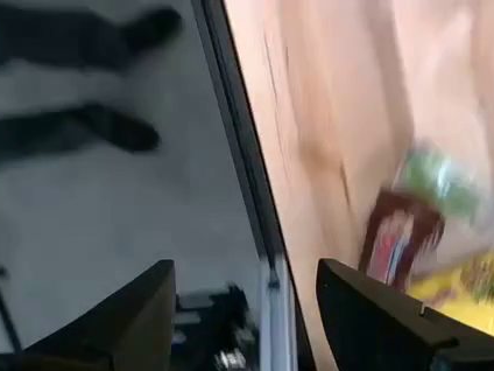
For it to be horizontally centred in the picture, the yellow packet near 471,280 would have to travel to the left.
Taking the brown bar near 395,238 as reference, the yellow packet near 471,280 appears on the right side in the photo.
